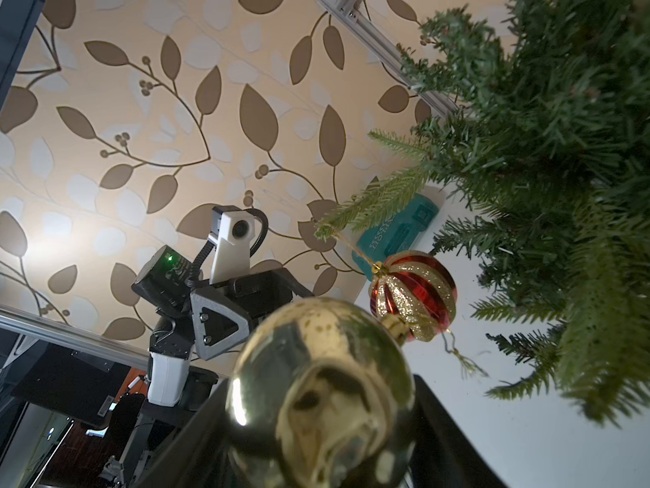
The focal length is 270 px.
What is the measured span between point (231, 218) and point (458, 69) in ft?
0.831

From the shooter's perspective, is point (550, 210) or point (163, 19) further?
point (163, 19)

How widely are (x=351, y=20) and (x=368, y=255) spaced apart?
57.7 centimetres

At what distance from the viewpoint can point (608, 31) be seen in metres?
0.119

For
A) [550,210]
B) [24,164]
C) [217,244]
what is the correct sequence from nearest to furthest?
[550,210] < [217,244] < [24,164]

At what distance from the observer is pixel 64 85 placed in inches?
22.60

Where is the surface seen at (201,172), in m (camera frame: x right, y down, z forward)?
(-0.327, -0.177, 0.704)

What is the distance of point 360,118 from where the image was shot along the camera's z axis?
2.603 feet

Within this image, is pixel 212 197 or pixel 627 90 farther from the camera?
pixel 212 197

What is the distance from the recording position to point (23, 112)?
0.561 metres

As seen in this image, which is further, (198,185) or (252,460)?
(198,185)

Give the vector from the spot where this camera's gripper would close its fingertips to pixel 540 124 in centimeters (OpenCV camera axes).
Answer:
(11.8, -10.8, 5.3)

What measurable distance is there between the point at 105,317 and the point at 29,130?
0.448 metres

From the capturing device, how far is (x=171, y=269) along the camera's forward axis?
358 millimetres

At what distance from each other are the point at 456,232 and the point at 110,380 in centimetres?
103.0

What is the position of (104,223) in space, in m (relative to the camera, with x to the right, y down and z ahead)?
(-0.557, -0.049, 0.663)

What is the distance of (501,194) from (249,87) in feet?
2.272

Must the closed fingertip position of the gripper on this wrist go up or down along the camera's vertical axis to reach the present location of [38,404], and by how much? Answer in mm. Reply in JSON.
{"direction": "down", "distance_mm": 332}

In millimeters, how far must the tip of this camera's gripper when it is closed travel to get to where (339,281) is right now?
831

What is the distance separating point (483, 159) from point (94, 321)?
92.9cm

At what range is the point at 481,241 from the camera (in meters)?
0.234

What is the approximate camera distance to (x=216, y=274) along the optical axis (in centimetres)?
31.8

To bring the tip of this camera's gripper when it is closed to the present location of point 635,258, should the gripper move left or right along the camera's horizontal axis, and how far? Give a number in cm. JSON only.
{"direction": "right", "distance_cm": 15.7}

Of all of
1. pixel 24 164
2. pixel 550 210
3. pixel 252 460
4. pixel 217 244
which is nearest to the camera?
pixel 252 460

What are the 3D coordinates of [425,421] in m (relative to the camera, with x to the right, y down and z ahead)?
(0.027, 0.045, 0.076)

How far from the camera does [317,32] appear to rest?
27.81 inches

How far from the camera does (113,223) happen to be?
670mm
